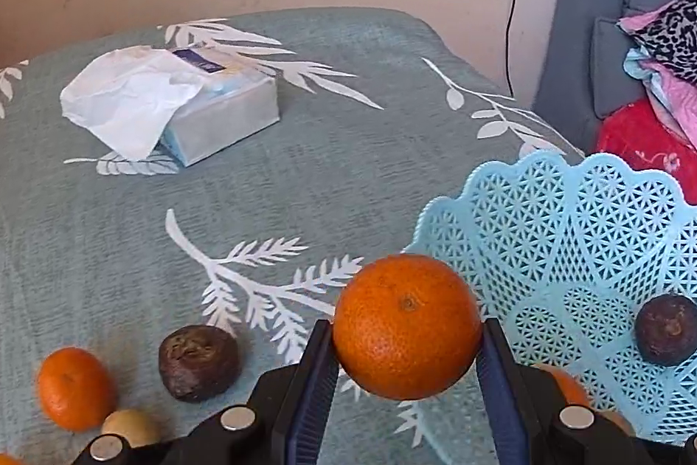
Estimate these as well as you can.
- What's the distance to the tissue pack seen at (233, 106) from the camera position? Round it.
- roughly 12 inches
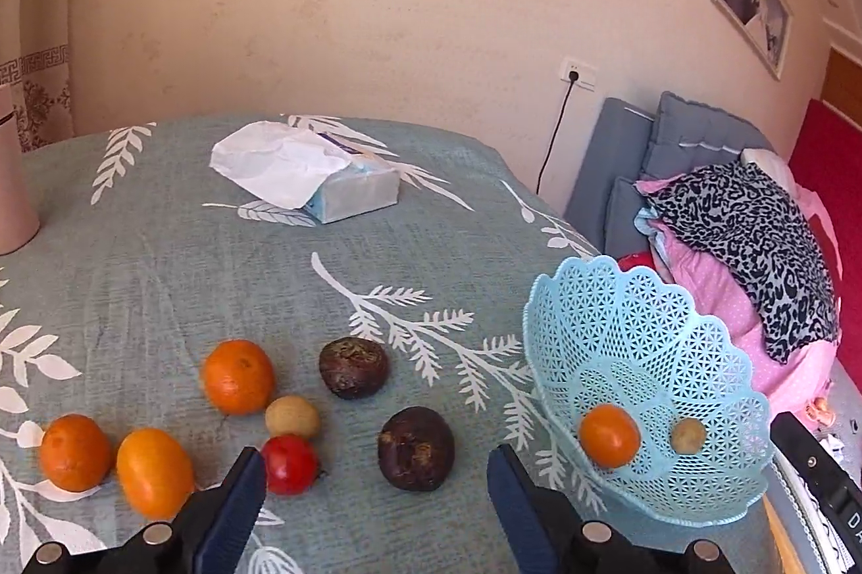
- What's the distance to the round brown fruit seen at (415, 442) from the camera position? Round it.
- roughly 7 inches
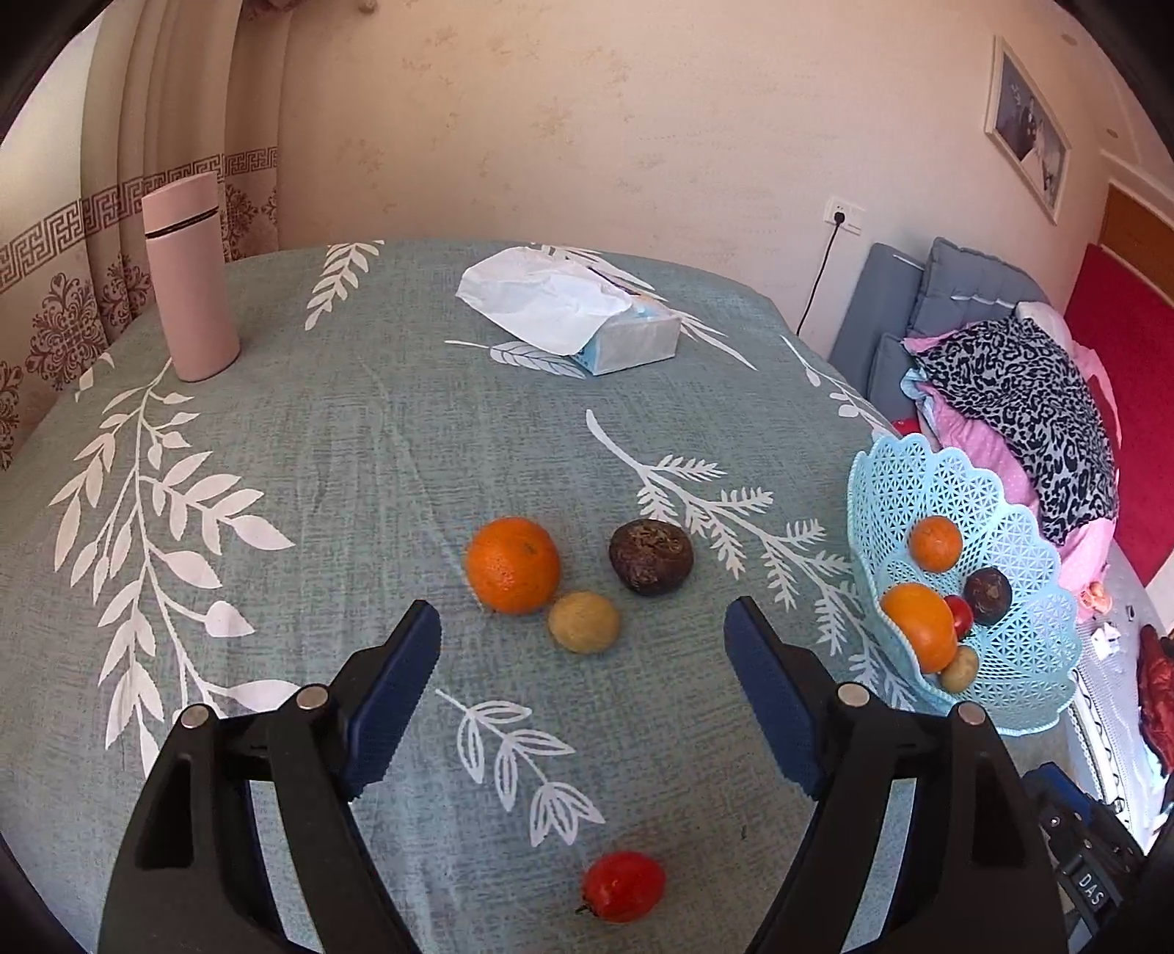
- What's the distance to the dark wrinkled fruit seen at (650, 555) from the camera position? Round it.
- roughly 8 inches
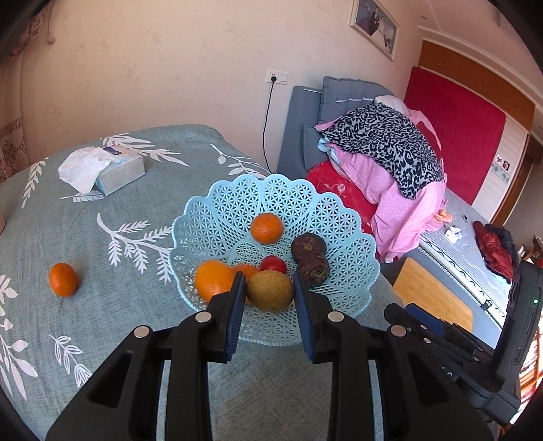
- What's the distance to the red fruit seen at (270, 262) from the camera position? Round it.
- roughly 8 inches
